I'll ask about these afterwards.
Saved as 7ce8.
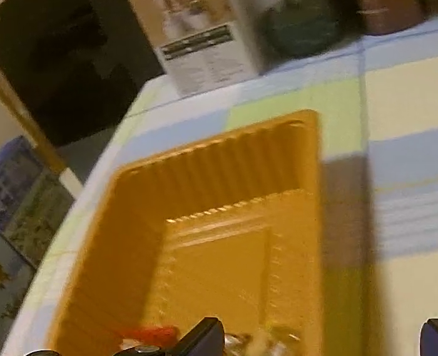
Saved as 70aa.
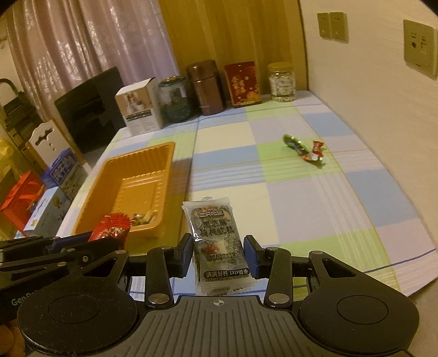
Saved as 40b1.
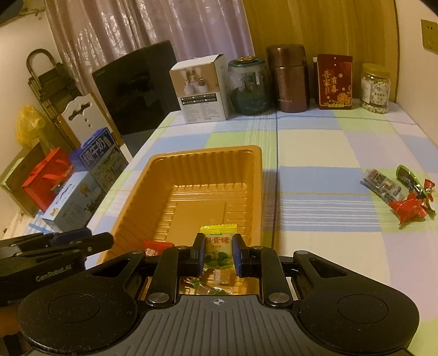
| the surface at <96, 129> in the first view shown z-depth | 105 cm |
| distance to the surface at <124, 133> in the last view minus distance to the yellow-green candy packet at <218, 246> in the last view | 81 cm |
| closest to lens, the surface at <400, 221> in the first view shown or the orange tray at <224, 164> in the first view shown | the surface at <400, 221> in the first view shown |
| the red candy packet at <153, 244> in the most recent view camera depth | 29 cm |
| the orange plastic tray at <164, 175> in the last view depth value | 40 cm |
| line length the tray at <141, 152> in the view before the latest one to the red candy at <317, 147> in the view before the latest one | 43 cm |
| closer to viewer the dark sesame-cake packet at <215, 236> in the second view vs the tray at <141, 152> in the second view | the dark sesame-cake packet |
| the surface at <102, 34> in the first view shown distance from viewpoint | 88 cm |
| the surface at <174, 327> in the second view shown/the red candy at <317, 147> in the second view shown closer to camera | the surface at <174, 327> in the second view shown |
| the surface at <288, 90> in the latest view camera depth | 49 cm |
